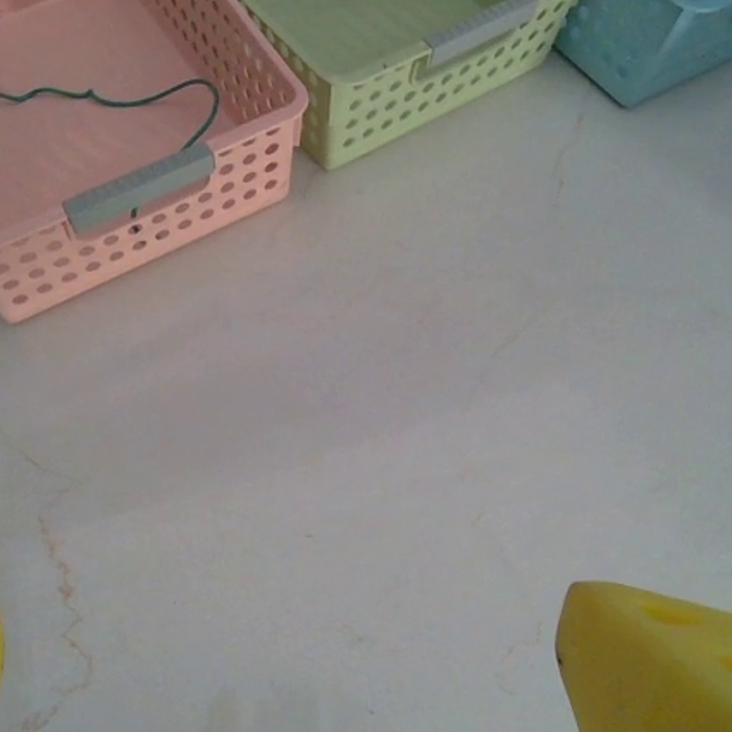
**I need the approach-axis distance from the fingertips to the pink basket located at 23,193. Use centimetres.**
Looks like 37.0 centimetres.

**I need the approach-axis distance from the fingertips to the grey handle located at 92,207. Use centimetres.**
Looks like 25.9 centimetres.

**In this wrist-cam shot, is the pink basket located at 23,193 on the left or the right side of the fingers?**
Going by the photo, left.

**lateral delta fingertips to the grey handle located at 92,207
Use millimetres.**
I'd say 89 millimetres to the left.

